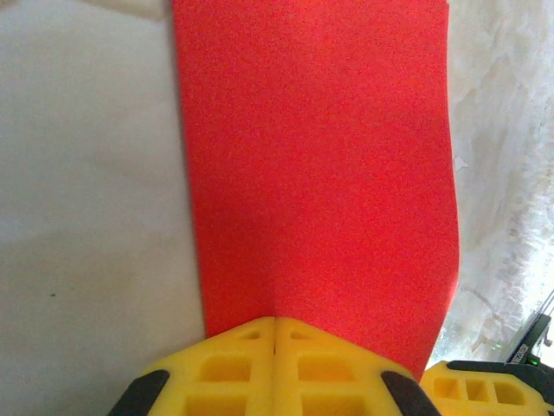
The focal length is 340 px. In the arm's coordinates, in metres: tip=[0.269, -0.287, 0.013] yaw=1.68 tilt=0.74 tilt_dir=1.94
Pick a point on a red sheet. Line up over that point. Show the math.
Red sheet: pixel (318, 139)
Spot straight below the gripper: (271, 333)
Offset right in the image: about 0.014 m
Offset up in the image: about 0.053 m
Image right, in the arm's axes = (cos(yaw), sin(yaw)) = (cos(1.68), sin(1.68)) = (-0.109, 0.994)
Image up, in the arm's axes = (-sin(yaw), cos(yaw)) = (-0.994, -0.109)
Move = offset right * image right + offset up * image up = 0.014 * (-0.109, 0.994) + 0.053 * (-0.994, -0.109) = (-0.054, 0.008) m
Goal = tip + move = (0.269, -0.287) + (-0.054, 0.008) = (0.215, -0.279) m
Distance to move = sqrt((-0.054)^2 + 0.008^2) = 0.055 m
Already lined up (within 0.02 m)? 0.055 >= 0.02, so no
